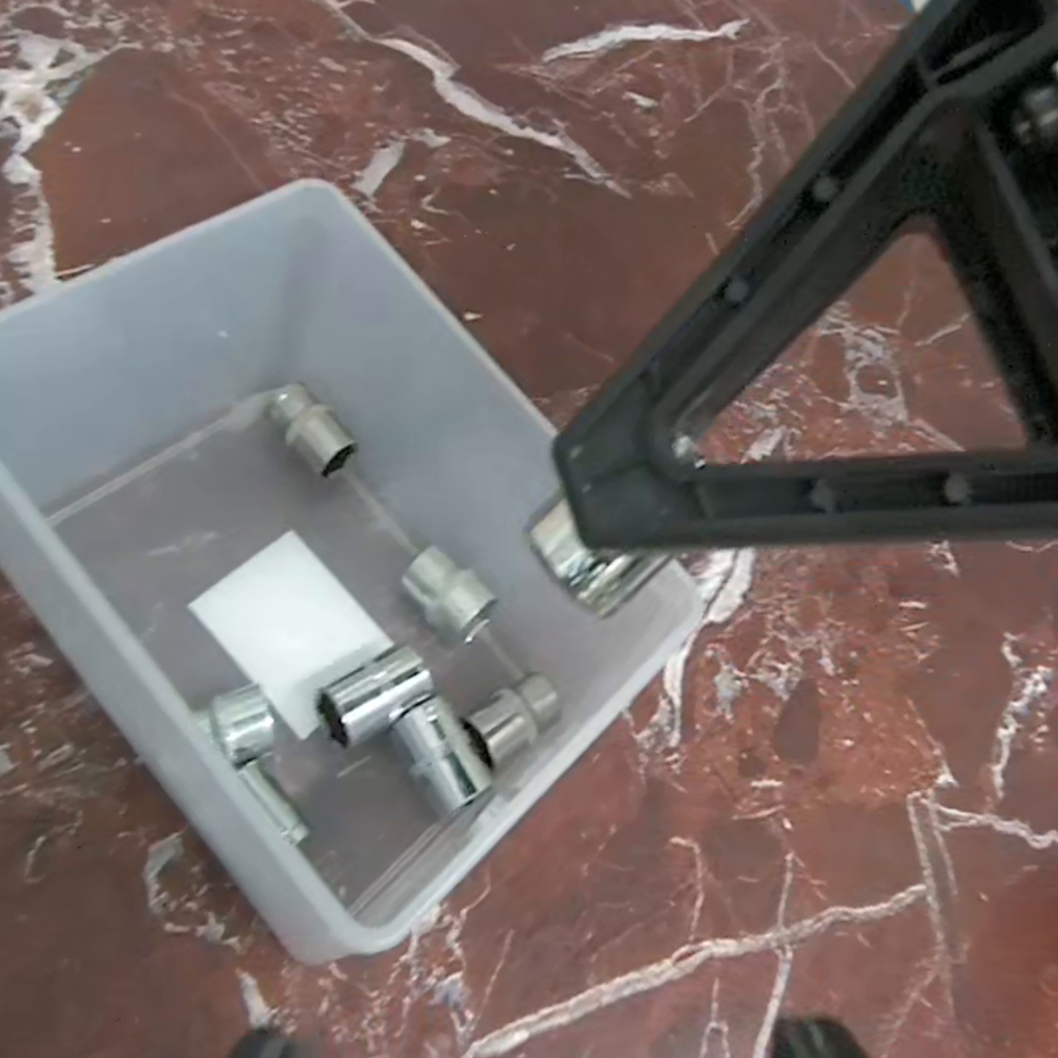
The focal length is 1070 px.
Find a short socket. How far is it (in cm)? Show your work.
Position in the image: (388, 679)
Edges: (323, 725), (424, 665)
Apparent span = √((424 − 323)² + (725 − 665)²) = 117 px
True span ≈ 2.8 cm
Distance from the camera = focal length × true span ÷ apparent span = 1070 × 2.8 ÷ 117 = 25.6 cm
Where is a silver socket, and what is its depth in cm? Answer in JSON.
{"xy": [324, 447], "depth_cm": 30.4}
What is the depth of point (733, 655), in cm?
33.3
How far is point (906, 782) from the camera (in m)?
0.331
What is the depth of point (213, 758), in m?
0.195
